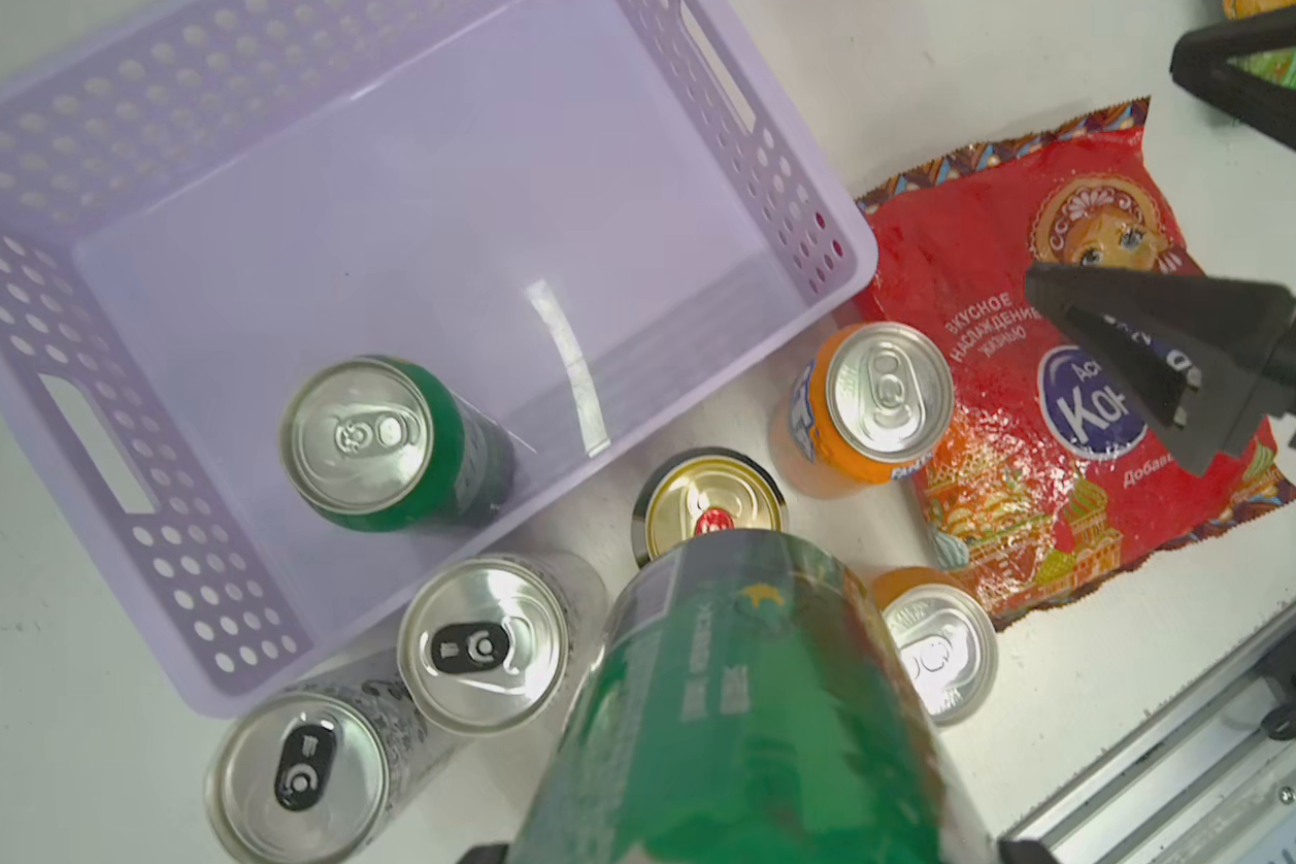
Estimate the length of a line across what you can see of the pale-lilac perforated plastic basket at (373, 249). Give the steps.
Actual size ≈ 34.5 cm
Endpoints: (31, 461), (738, 24)
Size in pixels = √((738 − 31)² + (461 − 24)²) = 831 px
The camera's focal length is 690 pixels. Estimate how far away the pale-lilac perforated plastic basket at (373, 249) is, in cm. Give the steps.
Distance = focal length × actual size / size in pixels = 690 × 34.5 / 831 = 28.6 cm
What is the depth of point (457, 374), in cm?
37.6
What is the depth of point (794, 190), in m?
0.34
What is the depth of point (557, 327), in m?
0.38
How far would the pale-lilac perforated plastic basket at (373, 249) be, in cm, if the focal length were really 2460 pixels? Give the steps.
Distance = focal length × actual size / size in pixels = 2460 × 34.5 / 831 = 102.1 cm
